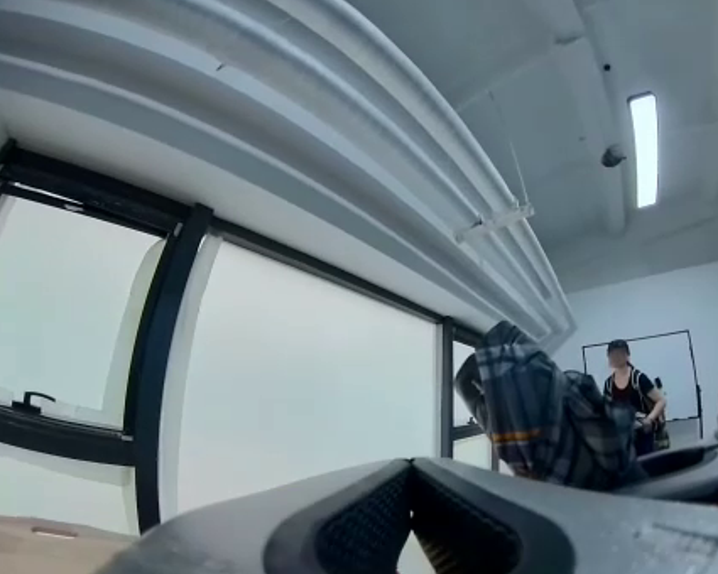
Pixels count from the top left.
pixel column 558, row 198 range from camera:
2.18 m
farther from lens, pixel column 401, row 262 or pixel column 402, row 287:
Pixel column 402, row 287
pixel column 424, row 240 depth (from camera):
1.38 m
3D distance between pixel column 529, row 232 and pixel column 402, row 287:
0.76 m
